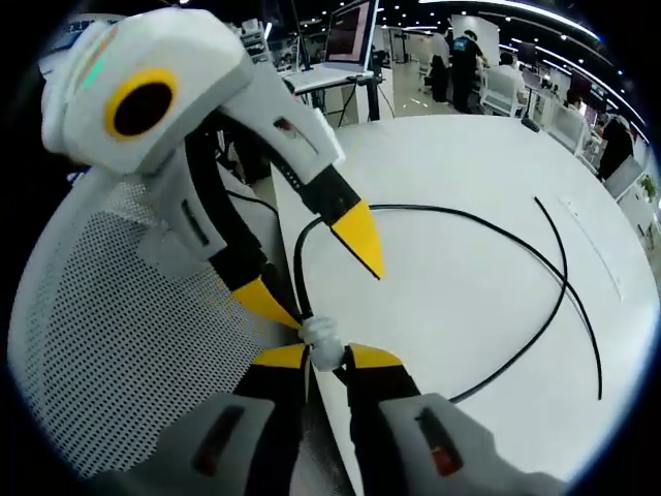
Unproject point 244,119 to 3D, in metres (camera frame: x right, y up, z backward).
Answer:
(-0.038, 0.057, -0.077)

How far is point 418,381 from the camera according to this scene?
6.55 inches

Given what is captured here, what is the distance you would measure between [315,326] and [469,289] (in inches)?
7.61

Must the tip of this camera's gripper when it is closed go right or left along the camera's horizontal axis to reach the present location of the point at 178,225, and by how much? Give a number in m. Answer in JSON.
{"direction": "left", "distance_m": 0.079}

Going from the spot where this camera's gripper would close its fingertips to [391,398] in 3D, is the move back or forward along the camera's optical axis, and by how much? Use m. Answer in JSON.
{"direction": "back", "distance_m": 0.064}

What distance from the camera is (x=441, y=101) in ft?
9.37

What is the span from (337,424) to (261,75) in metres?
0.25

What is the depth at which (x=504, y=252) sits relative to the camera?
0.756 ft

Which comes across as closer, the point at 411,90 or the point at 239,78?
the point at 239,78

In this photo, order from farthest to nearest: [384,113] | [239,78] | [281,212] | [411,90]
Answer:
[411,90] → [384,113] → [281,212] → [239,78]

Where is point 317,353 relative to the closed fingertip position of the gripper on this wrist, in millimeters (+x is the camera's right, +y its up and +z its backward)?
(-12, 4, 14)

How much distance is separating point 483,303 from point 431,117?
23.17 inches

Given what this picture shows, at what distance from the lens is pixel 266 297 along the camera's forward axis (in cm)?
11.5

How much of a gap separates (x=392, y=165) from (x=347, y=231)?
1.053 feet

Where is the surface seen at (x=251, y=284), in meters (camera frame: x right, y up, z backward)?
(-0.042, -0.018, -0.110)

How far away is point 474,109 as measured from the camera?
2206 millimetres

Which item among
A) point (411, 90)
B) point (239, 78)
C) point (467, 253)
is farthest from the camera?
point (411, 90)

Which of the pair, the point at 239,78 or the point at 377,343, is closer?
the point at 239,78

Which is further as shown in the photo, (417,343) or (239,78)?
(417,343)

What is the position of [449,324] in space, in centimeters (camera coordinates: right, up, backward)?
(12.4, -7.8, -19.4)

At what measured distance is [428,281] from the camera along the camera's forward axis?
0.23 metres

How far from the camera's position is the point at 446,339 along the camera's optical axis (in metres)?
0.19

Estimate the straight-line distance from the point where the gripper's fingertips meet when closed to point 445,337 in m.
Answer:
0.13

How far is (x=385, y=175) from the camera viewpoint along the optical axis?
1.174ft

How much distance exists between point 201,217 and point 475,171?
45.3 centimetres

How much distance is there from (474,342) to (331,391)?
0.15m

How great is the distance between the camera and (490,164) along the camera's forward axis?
355 mm
